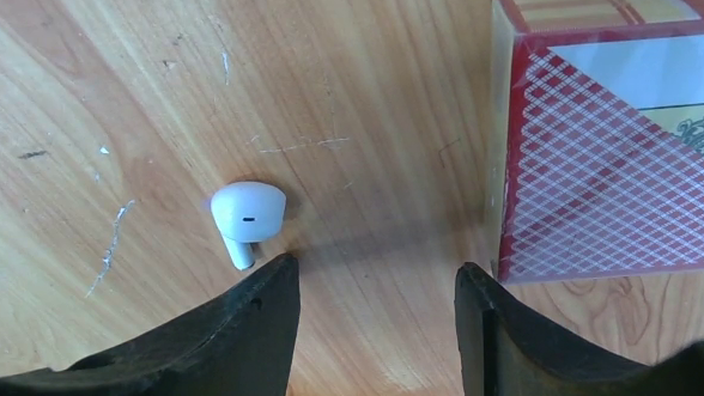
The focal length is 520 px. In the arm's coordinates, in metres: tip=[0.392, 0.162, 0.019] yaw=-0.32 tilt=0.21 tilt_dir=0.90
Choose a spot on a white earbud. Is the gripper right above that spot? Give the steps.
White earbud: pixel (247, 202)
Spot straight below the gripper: (375, 262)
Offset right in the image ≈ -0.032 m
Offset up in the image ≈ 0.029 m
Image right, in the arm's axes = (cos(yaw), sin(yaw)) = (cos(-0.32), sin(-0.32)) = (0.949, -0.315)
Image up, in the arm's axes = (-sin(yaw), cos(yaw)) = (0.315, 0.949)
Move = offset right * image right + offset up * image up = -0.032 * (0.949, -0.315) + 0.029 * (0.315, 0.949) = (-0.021, 0.038) m
New position = tip + move = (0.392, 0.162) + (-0.021, 0.038) = (0.371, 0.200) m
Length of the move = sqrt((-0.021)^2 + 0.038^2) = 0.043 m
Lined up (within 0.02 m)? 0.043 >= 0.02, so no
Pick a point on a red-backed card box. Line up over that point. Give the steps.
Red-backed card box: pixel (698, 148)
Spot straight below the gripper: (375, 262)
Offset right in the image ≈ 0.067 m
Offset up in the image ≈ 0.052 m
Image right, in the arm's axes = (cos(yaw), sin(yaw)) = (cos(-0.32), sin(-0.32)) = (0.949, -0.315)
Image up, in the arm's axes = (-sin(yaw), cos(yaw)) = (0.315, 0.949)
Move = offset right * image right + offset up * image up = 0.067 * (0.949, -0.315) + 0.052 * (0.315, 0.949) = (0.080, 0.028) m
New position = tip + move = (0.392, 0.162) + (0.080, 0.028) = (0.472, 0.190) m
Length of the move = sqrt(0.080^2 + 0.028^2) = 0.085 m
Already lined up (within 0.02 m)? 0.085 >= 0.02, so no
